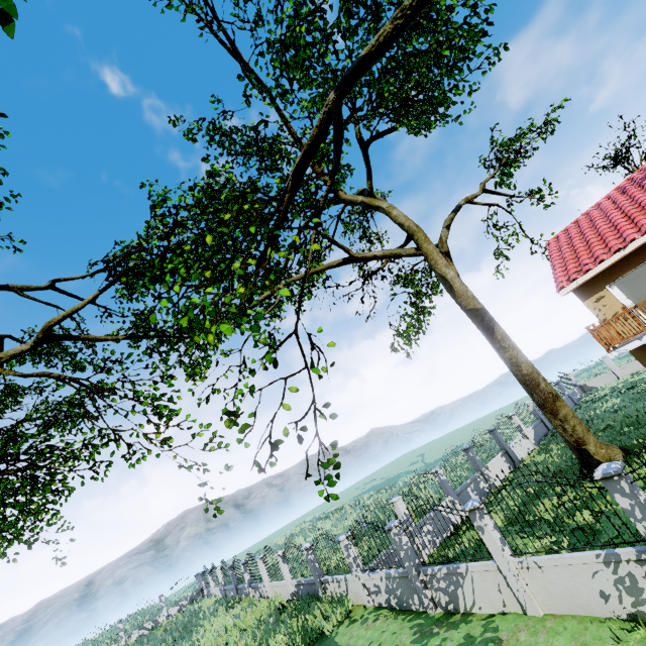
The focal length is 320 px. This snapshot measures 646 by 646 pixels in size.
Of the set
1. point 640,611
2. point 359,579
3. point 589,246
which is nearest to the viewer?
point 640,611

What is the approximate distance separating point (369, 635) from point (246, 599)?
1529cm

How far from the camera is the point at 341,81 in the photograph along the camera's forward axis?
5.14 m

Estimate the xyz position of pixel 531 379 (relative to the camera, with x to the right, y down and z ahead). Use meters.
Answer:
(9.09, 2.44, 14.09)

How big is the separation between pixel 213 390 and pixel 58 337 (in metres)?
6.29

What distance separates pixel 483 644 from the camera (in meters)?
6.92

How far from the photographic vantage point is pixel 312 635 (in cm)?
1110

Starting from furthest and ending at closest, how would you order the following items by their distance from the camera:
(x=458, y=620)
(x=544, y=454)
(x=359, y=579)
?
(x=544, y=454) → (x=359, y=579) → (x=458, y=620)

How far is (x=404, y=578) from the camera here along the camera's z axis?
10.1 meters

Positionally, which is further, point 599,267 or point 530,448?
point 530,448

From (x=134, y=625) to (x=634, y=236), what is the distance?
168 ft

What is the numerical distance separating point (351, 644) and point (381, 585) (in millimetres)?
1855

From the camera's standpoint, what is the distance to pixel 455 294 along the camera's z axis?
15.8 meters

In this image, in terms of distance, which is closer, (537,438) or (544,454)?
(544,454)

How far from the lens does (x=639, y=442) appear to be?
13.1 meters

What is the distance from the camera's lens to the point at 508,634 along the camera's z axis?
685cm

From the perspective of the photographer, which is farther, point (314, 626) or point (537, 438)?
point (537, 438)

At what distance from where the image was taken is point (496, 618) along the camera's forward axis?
300 inches

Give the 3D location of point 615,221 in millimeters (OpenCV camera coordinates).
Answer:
(12637, -4387, 13969)

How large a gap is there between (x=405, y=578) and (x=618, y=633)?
5761 mm

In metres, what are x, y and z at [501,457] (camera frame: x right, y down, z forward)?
(10.57, 7.99, 19.16)

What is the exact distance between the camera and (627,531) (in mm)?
8289

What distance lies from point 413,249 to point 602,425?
47.6 feet
